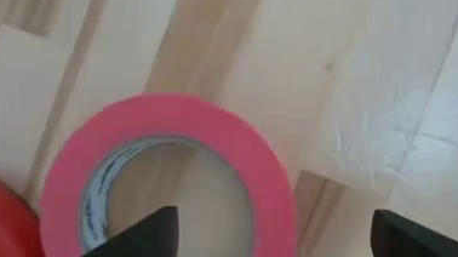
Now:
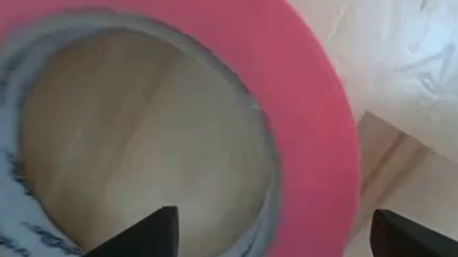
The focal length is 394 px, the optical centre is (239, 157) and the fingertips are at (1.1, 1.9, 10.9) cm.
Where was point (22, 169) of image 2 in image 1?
[107, 231]
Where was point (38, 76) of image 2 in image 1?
[117, 176]
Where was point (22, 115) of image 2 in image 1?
[107, 200]
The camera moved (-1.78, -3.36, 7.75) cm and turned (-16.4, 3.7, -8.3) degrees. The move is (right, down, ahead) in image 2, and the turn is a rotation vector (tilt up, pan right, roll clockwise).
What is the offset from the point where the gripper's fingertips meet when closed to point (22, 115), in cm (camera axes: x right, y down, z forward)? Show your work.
In image 1: (107, 200)
Lens distortion: small
With the camera's turn undone = (107, 200) rotated by (16.4, -3.7, 8.3) degrees = (79, 64)
Shift in x = 79 - 22 = 57 px
Pixels from centre = 79 - 239 = -160 px
Depth = (focal length * move right - pixels from centre * move ahead) / shift = (394 * (-1.78) - (-160) * 7.75) / 57 = (-701.32 - (-1240)) / 57 = 538.68 / 57 = 9.5 cm
Right of the camera = (x - centre x) * depth / focal length = (22 - 239) * 9.5 / 394 = -5.2 cm
Down from the camera = (y - centre y) * depth / focal length = (115 - 157) * 9.5 / 394 = -1.0 cm
From the fingertips = (right, down, depth) - fingertips = (-5.2, -1.0, 9.5) - (1.1, 1.9, 10.9) = (-6.3, -2.9, -1.4) cm
Would the fingertips close on that exact spot? no
